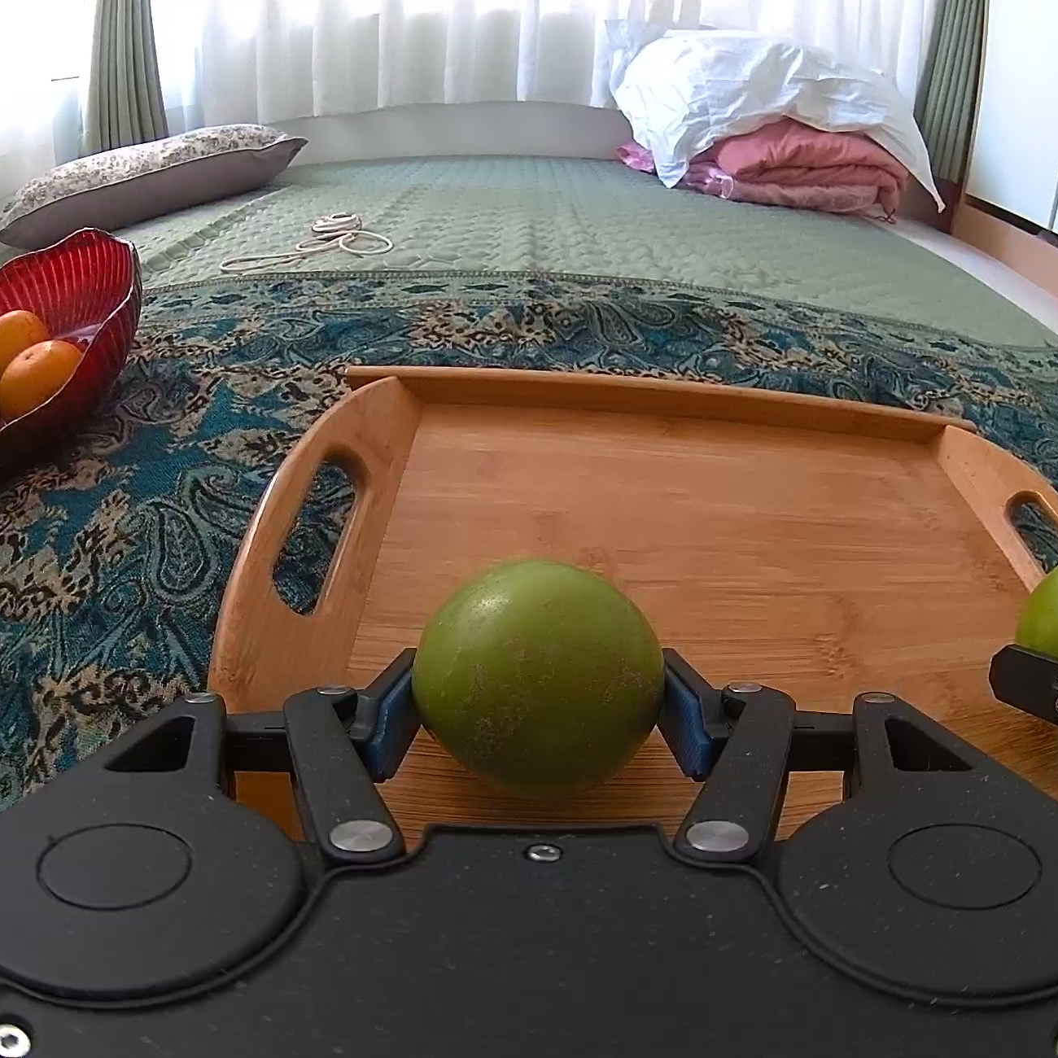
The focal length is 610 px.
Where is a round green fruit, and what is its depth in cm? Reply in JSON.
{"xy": [537, 651], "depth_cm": 11.4}
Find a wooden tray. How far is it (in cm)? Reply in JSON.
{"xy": [669, 487], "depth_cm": 26.5}
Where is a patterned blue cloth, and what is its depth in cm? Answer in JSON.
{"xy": [98, 570], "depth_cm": 20.8}
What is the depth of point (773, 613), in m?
0.210
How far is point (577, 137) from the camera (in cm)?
133.1
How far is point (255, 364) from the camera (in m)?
0.355
